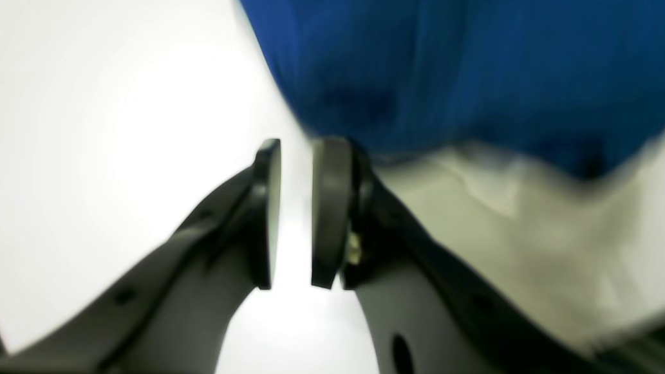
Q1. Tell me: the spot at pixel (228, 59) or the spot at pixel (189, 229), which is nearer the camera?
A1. spot at pixel (189, 229)

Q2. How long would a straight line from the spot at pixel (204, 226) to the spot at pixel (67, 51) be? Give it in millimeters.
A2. 183

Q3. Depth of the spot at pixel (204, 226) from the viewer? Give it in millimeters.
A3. 79

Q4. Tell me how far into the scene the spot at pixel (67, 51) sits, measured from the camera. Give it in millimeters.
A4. 187

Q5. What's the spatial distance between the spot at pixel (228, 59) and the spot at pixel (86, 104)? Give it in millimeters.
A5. 86

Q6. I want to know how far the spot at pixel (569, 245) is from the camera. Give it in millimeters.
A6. 173

